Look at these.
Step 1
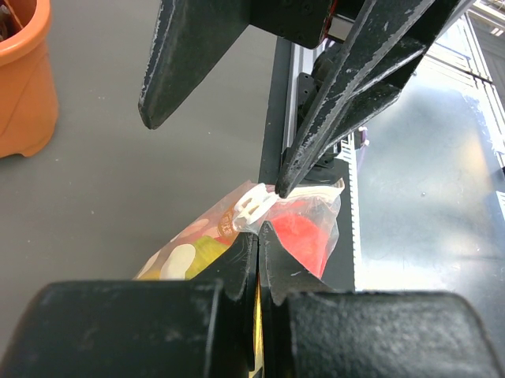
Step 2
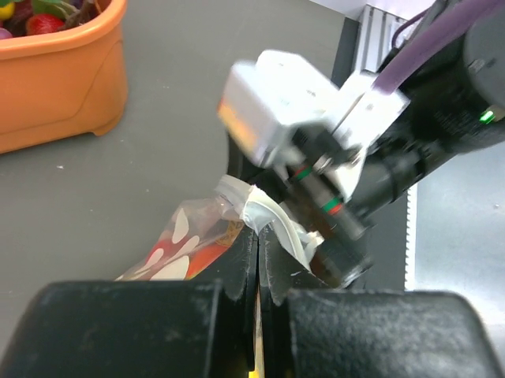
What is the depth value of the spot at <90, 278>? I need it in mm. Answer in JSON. {"result_mm": 325}
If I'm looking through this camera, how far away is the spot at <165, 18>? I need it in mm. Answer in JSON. {"result_mm": 515}
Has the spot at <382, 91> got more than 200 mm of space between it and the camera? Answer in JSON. {"result": false}
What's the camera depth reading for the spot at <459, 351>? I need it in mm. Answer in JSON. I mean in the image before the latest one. {"result_mm": 31}
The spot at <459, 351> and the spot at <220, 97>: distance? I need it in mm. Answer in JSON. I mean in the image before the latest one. {"result_mm": 500}
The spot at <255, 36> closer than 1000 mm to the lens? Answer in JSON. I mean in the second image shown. {"result": true}
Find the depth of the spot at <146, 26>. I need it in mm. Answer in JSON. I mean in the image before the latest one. {"result_mm": 507}
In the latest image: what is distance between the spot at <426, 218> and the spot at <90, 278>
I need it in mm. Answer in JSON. {"result_mm": 444}
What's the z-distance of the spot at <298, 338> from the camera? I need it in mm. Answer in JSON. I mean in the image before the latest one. {"result_mm": 33}
